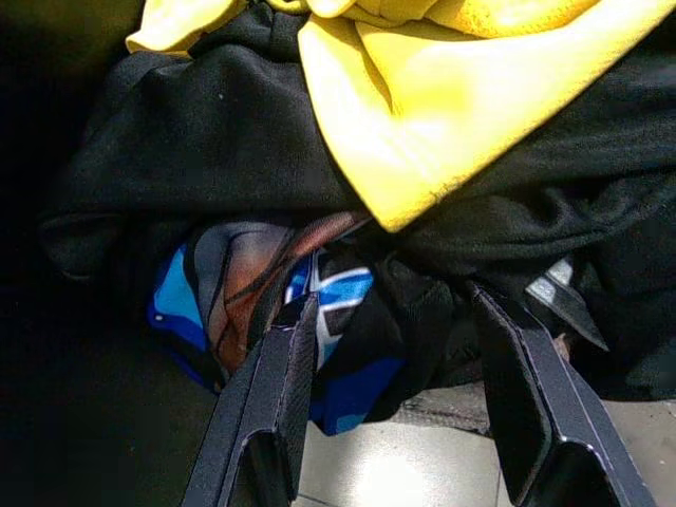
i need the depth for the surface at column 393, row 155
Answer:
Roughly 0.102 m
In this picture, how far from the camera is the blue-and-white garment located at column 345, row 290?
Answer:
Roughly 0.118 m
Checking: how far is the black garment located at column 231, row 136 from my camera right now?
Answer:
Roughly 0.124 m
distance the black garment located at column 231, row 136 and the blue-and-white garment located at column 345, row 290
Answer:
Roughly 0.055 m
closer one? the surface at column 224, row 112 / the surface at column 606, row 20
Answer:
The surface at column 606, row 20
What is the depth value of the surface at column 238, row 268?
Answer:
Roughly 0.135 m
